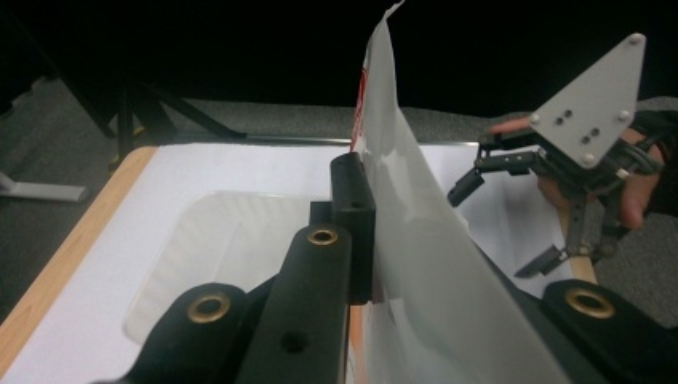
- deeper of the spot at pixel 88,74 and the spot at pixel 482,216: spot at pixel 88,74
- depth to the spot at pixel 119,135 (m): 1.33
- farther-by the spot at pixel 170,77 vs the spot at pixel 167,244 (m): 1.00
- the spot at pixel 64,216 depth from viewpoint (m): 1.34
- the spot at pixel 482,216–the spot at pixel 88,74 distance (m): 1.36
